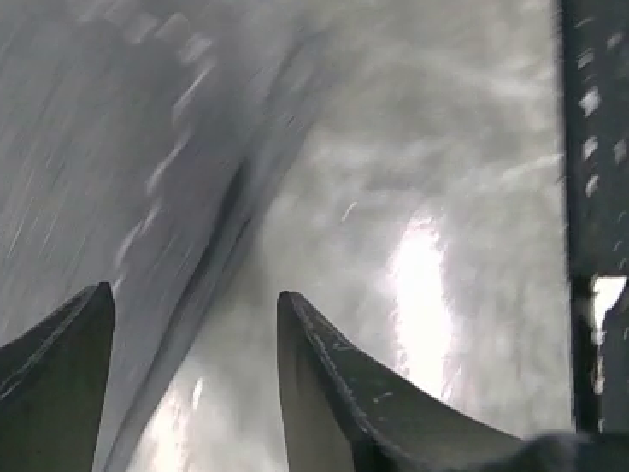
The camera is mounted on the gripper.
- Estimate depth: pixel (x=423, y=19). Answer in a sentence.
- The range from the camera to pixel (x=423, y=19) is 20.3 cm.
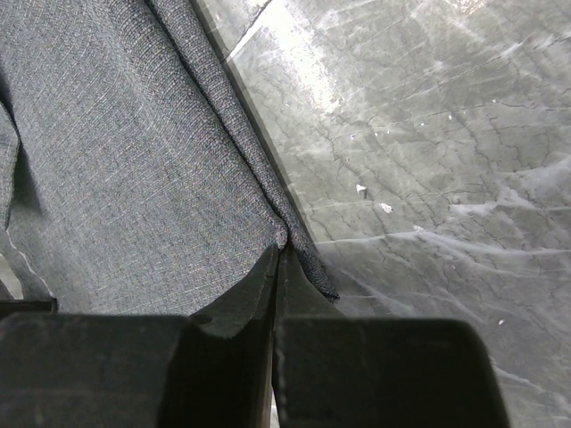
- Estimate depth: pixel (x=327, y=198). Answer in a sentence.
- The range from the camera to pixel (x=327, y=198) is 13.5 cm.
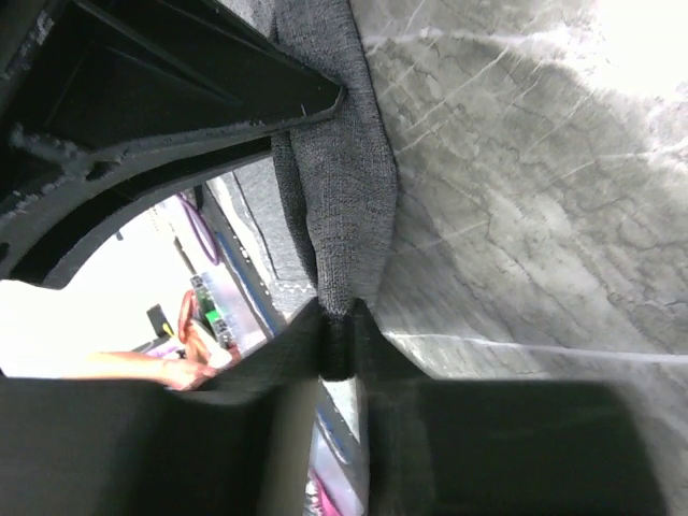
- Estimate depth: pixel (x=656, y=350). Answer in a sentence.
- The range from the camera to pixel (x=656, y=350) is 9.7 cm.
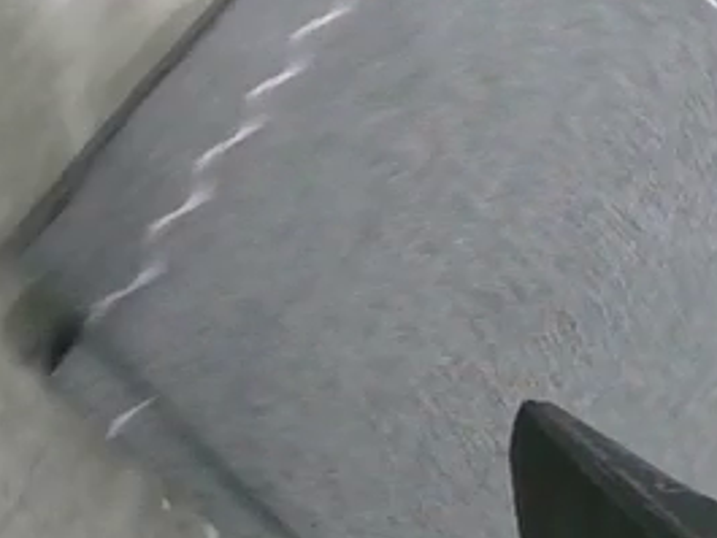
- Estimate depth: pixel (x=550, y=344). Answer in a sentence.
- The range from the camera to pixel (x=550, y=344) is 33.5 cm.
